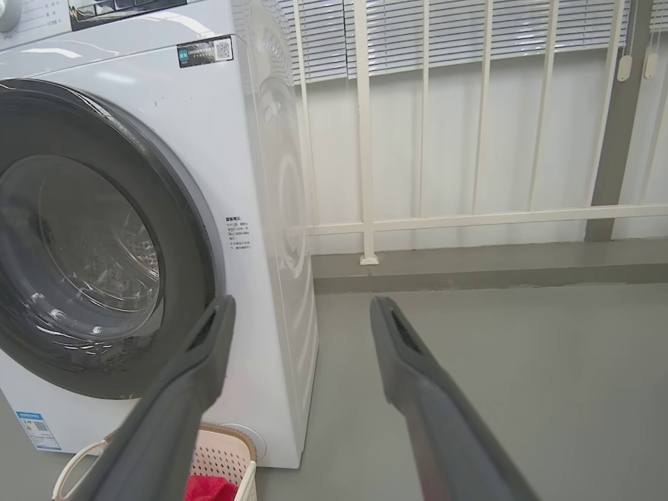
Question: At what distance from the camera does pixel [522, 447] appear?
Answer: 27.1 inches

Question: Depth of pixel [615, 273] from the viewer?
Answer: 52.7 inches

Question: Please determine whether pixel [508, 85] is closer to the camera than pixel [173, 264]. Yes or no?
Answer: No

Question: which one is more distant pixel [9, 308] or pixel [534, 474]
Answer: Pixel [534, 474]

Question: What is the depth value of pixel [500, 24]?
Answer: 50.7 inches

Question: Not the pixel distance, the real one: how far is pixel [615, 273] from pixel [534, 474]?
Answer: 40.4 inches

